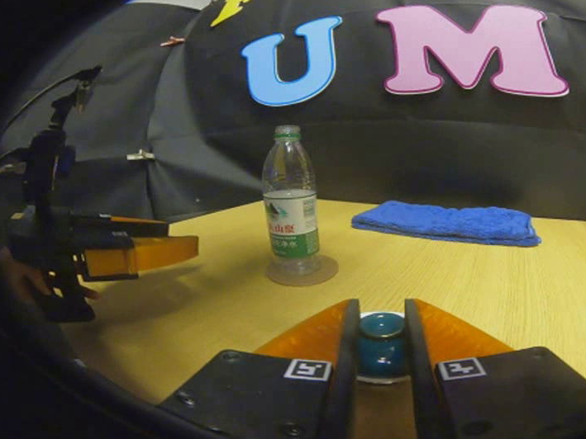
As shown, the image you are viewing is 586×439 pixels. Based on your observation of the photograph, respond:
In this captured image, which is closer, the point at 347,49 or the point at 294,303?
the point at 294,303

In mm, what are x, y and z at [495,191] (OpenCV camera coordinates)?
(414, -66, 425)

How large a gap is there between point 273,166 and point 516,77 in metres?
0.486

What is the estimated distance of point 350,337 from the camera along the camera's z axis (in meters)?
0.101

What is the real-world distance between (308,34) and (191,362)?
0.793m

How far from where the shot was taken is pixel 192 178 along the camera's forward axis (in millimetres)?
775

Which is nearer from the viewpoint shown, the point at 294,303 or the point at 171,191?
the point at 294,303

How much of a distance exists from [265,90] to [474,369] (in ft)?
2.608

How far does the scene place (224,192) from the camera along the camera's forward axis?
802 millimetres

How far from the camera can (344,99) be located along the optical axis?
22.08 inches

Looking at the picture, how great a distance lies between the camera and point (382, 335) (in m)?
0.110

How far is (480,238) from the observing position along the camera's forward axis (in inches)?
13.59

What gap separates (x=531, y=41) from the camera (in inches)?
9.16

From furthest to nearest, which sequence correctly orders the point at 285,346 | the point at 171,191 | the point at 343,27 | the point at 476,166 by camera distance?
the point at 171,191, the point at 343,27, the point at 476,166, the point at 285,346

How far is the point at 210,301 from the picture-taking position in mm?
302

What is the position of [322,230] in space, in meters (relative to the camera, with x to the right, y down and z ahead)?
(0.056, 0.024, 0.502)

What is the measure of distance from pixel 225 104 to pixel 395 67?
0.585 m

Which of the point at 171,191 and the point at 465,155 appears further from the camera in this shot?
the point at 171,191

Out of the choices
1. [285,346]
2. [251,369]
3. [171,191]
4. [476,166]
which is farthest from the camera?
[171,191]

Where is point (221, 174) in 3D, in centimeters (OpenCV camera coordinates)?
(-23.1, -15.1, 79.6)

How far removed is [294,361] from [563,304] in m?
0.287

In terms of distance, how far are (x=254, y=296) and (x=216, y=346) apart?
0.318 ft

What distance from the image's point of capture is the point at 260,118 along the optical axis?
72.6 centimetres
